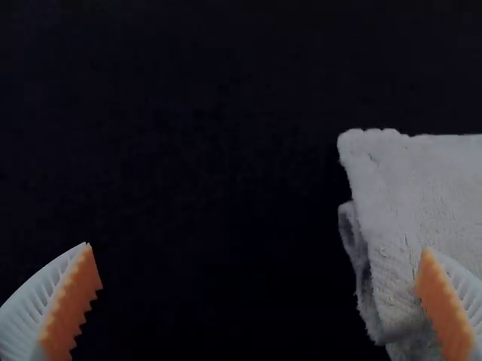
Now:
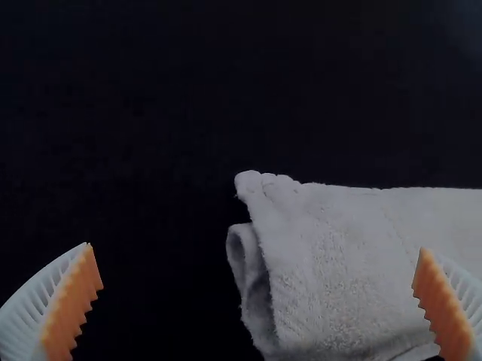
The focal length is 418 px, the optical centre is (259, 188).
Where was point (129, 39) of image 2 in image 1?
[193, 36]
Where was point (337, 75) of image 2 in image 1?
[421, 27]
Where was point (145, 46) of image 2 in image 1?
[212, 39]
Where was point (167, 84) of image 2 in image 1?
[244, 73]
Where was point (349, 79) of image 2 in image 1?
[434, 29]
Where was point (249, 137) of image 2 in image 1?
[343, 110]
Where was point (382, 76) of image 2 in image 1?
[465, 20]
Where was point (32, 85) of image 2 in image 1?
[97, 107]
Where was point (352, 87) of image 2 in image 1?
[439, 37]
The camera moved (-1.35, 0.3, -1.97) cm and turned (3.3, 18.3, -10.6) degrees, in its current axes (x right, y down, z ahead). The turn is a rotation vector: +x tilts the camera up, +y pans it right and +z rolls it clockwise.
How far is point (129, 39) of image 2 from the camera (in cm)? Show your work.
Match in image 1: (193, 36)
Lens distortion: too large to triangulate
Estimated depth ≈ 23.8 cm
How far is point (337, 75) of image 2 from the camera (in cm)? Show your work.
Match in image 1: (421, 27)
Lens distortion: too large to triangulate
Estimated depth ≈ 30.1 cm
